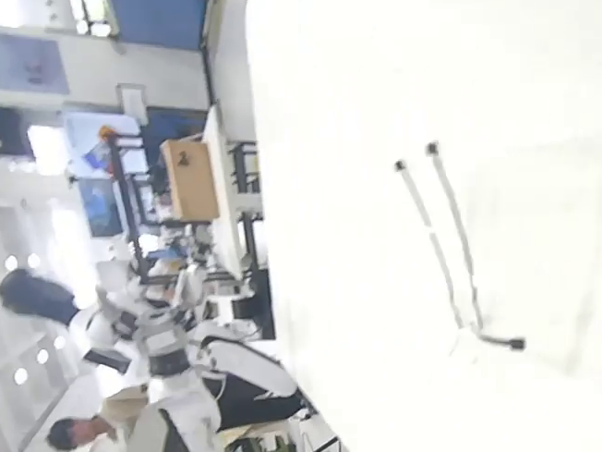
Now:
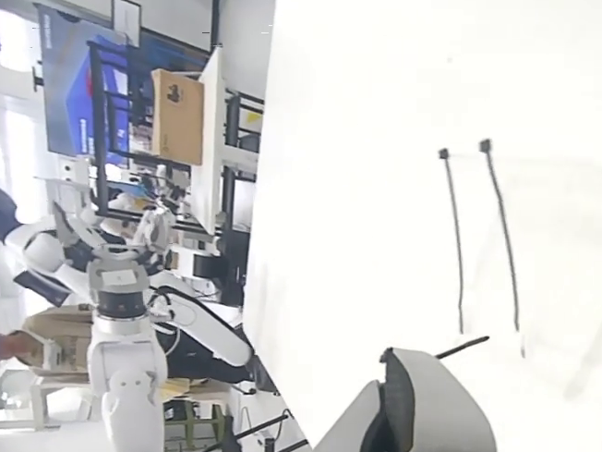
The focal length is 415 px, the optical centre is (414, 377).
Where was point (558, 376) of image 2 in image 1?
[552, 356]
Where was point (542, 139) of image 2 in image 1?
[491, 126]
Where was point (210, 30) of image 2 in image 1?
[205, 90]
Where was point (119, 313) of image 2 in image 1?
[168, 371]
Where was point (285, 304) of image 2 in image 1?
[310, 332]
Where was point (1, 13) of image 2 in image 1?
[32, 129]
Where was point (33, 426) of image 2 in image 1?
out of view
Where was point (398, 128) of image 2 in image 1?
[368, 145]
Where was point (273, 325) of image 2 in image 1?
[304, 354]
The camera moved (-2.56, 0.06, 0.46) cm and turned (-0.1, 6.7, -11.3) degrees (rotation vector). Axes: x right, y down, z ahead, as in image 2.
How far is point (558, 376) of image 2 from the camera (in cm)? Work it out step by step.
In image 1: (552, 356)
Lens distortion: small
With the camera's turn undone = (552, 356) rotated by (0.1, -6.7, 11.3) degrees = (502, 378)
Disparity in x = 502 - 558 = -56 px
Pixels from centre = 502 - 414 = 88 px
Depth = (focal length * move right - pixels from centre * move ahead) / disparity = (415 * (-2.56) - 88 * 0.46) / (-56) = (-1062.4 - 40.48) / (-56) = -1102.88 / (-56) = 19.7 cm
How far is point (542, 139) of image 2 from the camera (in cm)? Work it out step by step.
In image 1: (491, 126)
Lens distortion: small
With the camera's turn undone = (491, 126) rotated by (0.1, -6.7, 11.3) degrees = (489, 145)
Disparity in x = 489 - 542 = -53 px
Pixels from centre = 489 - 414 = 75 px
Depth = (focal length * move right - pixels from centre * move ahead) / disparity = (415 * (-2.56) - 75 * 0.46) / (-53) = (-1062.4 - 34.5) / (-53) = -1096.9 / (-53) = 20.7 cm
